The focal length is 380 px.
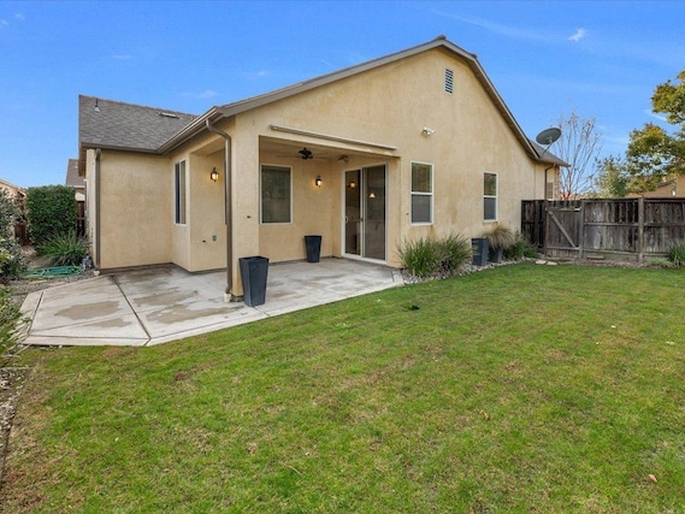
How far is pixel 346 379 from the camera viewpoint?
3.63 m

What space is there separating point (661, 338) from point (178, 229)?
392 inches

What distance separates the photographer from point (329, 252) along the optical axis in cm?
1153

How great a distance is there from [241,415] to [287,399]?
0.42 meters

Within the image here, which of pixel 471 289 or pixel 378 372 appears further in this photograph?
pixel 471 289

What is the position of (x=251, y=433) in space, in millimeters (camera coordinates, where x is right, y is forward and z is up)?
(-673, 2795, -1302)

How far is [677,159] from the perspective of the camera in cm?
1781

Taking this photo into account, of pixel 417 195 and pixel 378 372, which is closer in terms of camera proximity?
pixel 378 372

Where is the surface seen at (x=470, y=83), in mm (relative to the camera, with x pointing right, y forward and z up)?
(3800, 11261, 5162)

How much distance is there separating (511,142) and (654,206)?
15.0 ft

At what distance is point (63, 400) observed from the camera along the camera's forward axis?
10.9 feet

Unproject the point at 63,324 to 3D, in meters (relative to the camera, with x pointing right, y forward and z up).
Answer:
(-3.98, 5.43, -0.96)

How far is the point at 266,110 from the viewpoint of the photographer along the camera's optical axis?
6.80 meters

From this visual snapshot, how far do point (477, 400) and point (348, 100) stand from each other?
6828 millimetres

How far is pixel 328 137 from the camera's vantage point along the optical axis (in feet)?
25.6

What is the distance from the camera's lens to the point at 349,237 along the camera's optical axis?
1115 cm

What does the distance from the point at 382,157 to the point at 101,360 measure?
24.0 ft

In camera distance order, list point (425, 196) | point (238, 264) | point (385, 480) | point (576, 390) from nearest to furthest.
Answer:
point (385, 480) → point (576, 390) → point (238, 264) → point (425, 196)

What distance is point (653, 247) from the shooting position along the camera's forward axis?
34.2 feet

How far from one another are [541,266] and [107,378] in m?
10.3

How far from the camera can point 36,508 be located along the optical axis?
7.07 ft

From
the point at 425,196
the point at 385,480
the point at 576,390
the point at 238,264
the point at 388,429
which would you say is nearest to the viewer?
the point at 385,480
